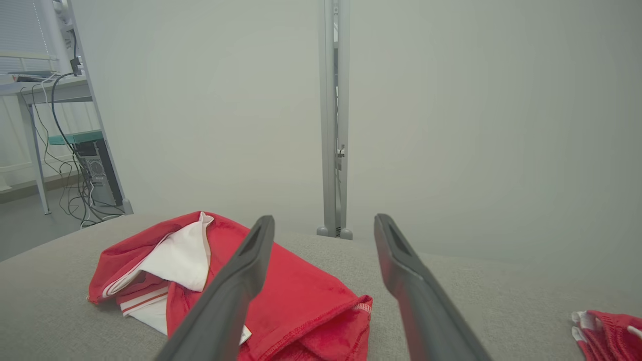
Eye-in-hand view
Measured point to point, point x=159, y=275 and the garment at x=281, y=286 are 0.147 m apart.
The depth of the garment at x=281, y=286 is 0.272 m.
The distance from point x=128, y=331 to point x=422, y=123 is 0.646 m.
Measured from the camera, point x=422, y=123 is 0.600 m away.
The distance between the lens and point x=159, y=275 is 0.288 m.
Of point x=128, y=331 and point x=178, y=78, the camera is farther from point x=178, y=78.
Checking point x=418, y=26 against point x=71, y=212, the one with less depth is point x=418, y=26.
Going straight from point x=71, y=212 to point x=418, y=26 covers 2.135 m.
